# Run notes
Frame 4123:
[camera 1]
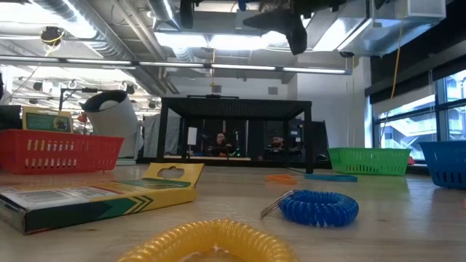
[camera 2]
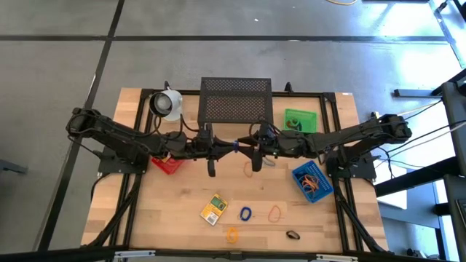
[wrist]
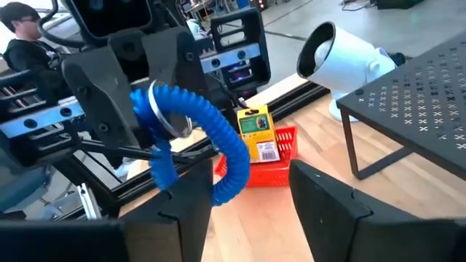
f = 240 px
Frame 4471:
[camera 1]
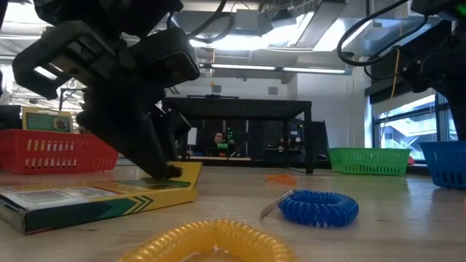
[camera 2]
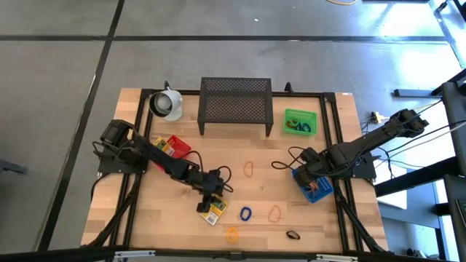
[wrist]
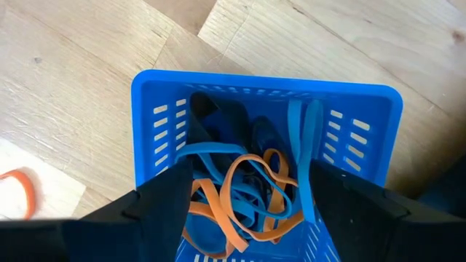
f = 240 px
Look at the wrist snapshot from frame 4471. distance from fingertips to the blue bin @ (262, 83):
39 millimetres
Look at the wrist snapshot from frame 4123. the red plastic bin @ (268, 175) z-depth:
418 millimetres
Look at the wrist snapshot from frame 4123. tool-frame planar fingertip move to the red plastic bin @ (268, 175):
right by 53 millimetres and down by 167 millimetres
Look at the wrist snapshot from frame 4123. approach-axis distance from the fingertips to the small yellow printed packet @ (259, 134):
355 millimetres
